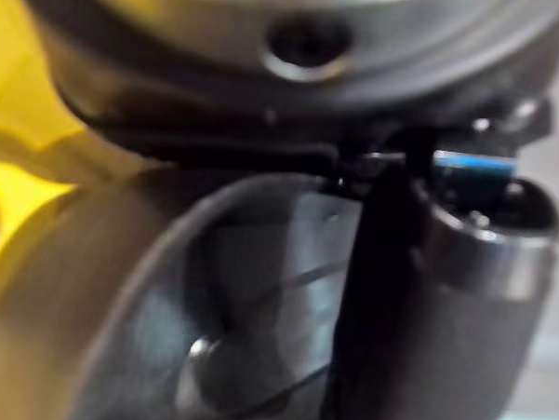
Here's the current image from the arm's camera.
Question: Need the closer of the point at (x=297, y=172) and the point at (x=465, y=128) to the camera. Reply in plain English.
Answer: The point at (x=465, y=128) is nearer.

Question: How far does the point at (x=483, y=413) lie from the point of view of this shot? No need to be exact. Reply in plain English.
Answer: Roughly 4 centimetres.

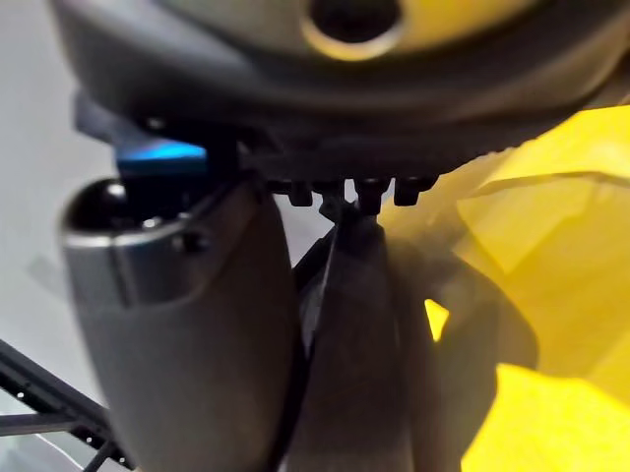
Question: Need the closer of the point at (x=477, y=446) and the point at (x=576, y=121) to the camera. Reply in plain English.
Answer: The point at (x=477, y=446) is nearer.

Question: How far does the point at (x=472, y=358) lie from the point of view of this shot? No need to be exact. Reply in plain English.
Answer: Roughly 8 centimetres.

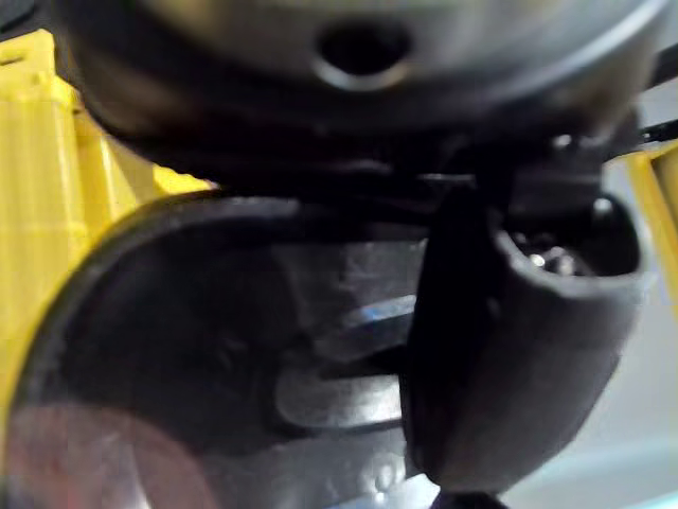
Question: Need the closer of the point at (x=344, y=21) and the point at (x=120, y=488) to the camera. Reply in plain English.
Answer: The point at (x=344, y=21) is nearer.

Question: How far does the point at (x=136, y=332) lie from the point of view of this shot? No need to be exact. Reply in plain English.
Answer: Roughly 8 centimetres.

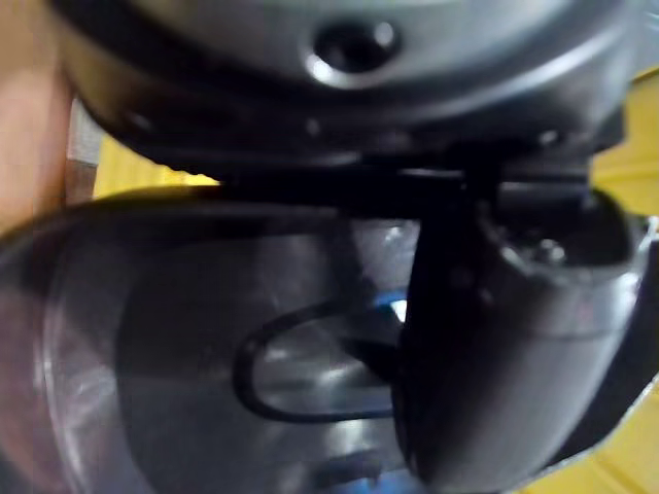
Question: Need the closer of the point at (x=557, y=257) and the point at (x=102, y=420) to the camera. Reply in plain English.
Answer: The point at (x=557, y=257) is nearer.

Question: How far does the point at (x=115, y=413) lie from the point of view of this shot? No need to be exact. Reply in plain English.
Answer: Roughly 10 centimetres.

